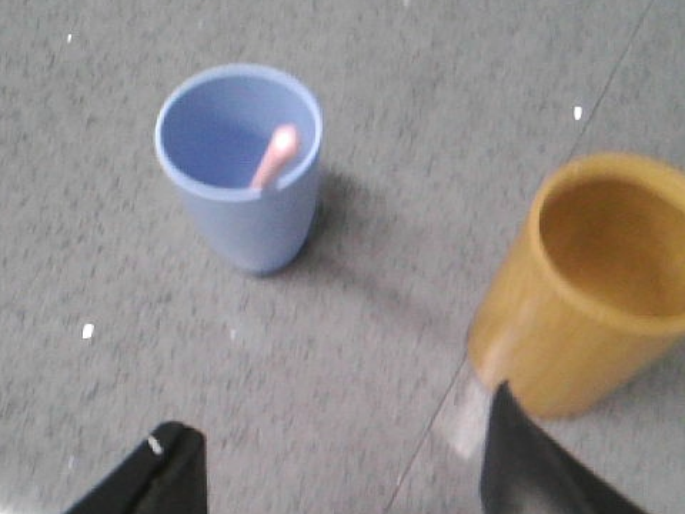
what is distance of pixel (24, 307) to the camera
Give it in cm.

39.9

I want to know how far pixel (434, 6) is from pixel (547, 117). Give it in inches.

4.8

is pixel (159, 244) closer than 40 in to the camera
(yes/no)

yes

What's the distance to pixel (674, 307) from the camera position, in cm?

30.5

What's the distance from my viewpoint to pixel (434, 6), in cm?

52.2

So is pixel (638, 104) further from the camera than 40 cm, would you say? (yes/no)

yes

